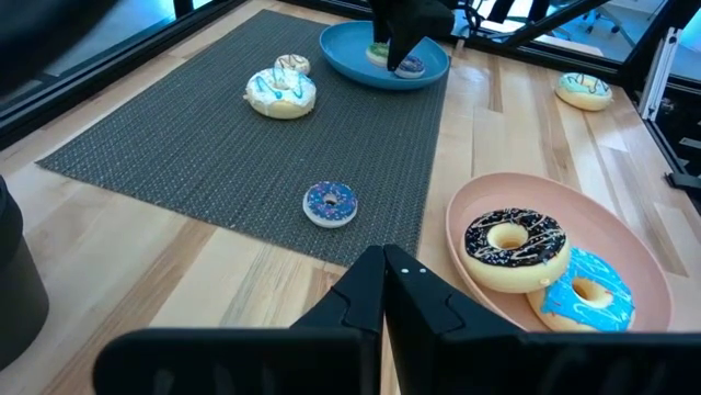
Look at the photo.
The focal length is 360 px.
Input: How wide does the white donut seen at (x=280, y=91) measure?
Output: Roughly 8.1 centimeters.
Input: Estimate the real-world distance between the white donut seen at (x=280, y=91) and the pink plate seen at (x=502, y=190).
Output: Just about 27.1 centimeters.
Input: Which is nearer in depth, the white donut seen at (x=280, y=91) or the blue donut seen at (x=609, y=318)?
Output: That would be the blue donut.
